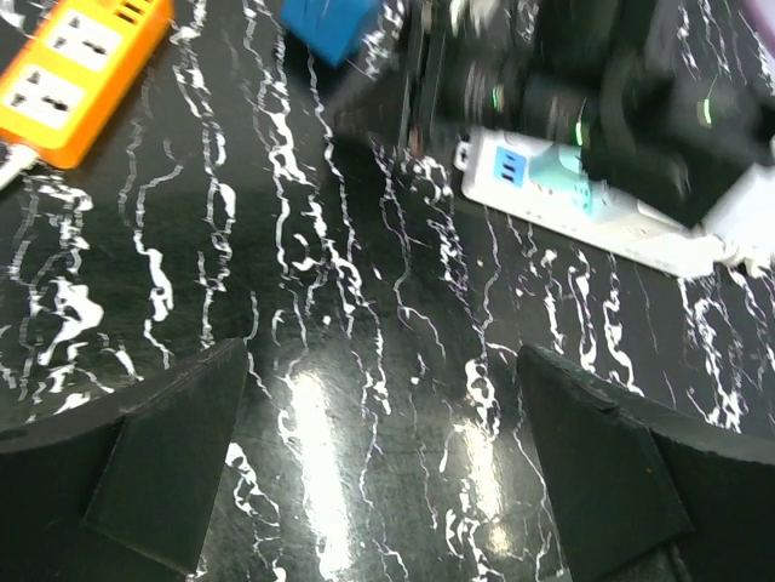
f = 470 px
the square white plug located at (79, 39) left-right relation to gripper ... left
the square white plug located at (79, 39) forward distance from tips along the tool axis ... 25.4 cm
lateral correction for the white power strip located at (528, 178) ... right
